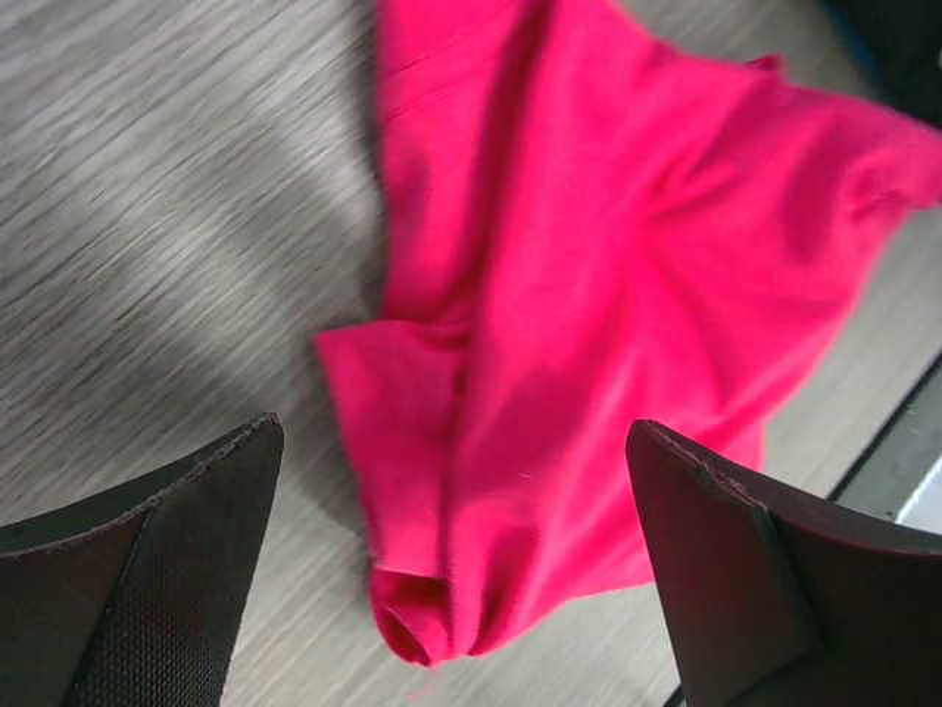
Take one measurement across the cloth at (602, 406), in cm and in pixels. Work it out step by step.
Physical size ~ 16.8 cm
Edge pixels: (567, 600), (669, 48)
Size in pixels = sqrt((669 - 567)**2 + (600 - 48)**2) = 561 px
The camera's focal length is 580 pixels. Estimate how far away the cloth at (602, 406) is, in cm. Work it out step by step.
Depth = focal length * physical size / size in pixels = 580 * 16.8 / 561 = 17.4 cm
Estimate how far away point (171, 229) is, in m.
0.13
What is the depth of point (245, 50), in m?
0.13
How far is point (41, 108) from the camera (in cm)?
11.1
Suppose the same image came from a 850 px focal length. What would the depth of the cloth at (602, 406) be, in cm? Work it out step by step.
Depth = focal length * physical size / size in pixels = 850 * 16.8 / 561 = 25.5 cm
